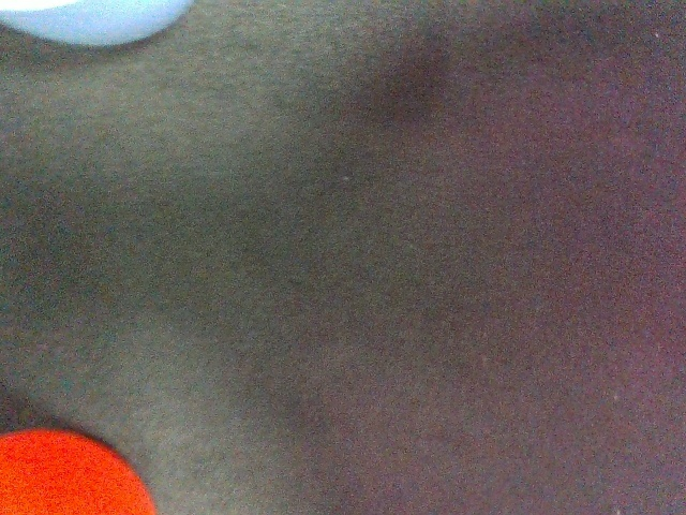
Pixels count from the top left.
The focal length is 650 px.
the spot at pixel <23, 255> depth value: 17 cm
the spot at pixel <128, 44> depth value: 17 cm
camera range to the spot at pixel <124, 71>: 17 cm
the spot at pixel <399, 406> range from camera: 17 cm
